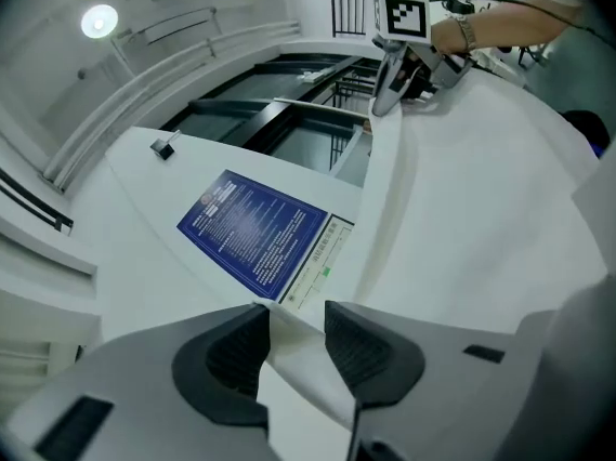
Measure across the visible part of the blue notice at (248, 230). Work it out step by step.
Physical size ≈ 29.0 cm
Edge pixels: (223, 267), (276, 191)
Size in pixels = √((276 - 223)² + (267 - 191)²) = 93 px
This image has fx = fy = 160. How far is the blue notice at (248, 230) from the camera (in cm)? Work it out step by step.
Distance = focal length × physical size / size in pixels = 160 × 29.0 / 93 = 49.9 cm
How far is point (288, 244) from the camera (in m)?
0.451
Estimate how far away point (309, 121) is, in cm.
140.4
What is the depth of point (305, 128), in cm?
141.1
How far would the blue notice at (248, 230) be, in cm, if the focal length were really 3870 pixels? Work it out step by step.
Distance = focal length × physical size / size in pixels = 3870 × 29.0 / 93 = 1206.8 cm
